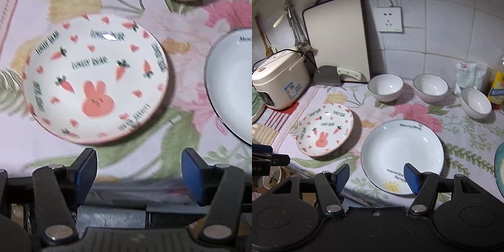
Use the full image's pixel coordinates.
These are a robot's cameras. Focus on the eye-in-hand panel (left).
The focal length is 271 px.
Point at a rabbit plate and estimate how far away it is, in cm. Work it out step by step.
Location: (97, 81)
Opposite edges: (25, 101), (165, 57)
Span in pixels = sqrt((165 - 25)^2 + (101 - 57)^2) = 147 px
True span: about 19.8 cm
Distance from the camera = focal length * true span / span in pixels = 271 * 19.8 / 147 = 36.5 cm
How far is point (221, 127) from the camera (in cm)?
35.6
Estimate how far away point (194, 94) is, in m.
0.378
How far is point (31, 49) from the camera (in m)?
0.408
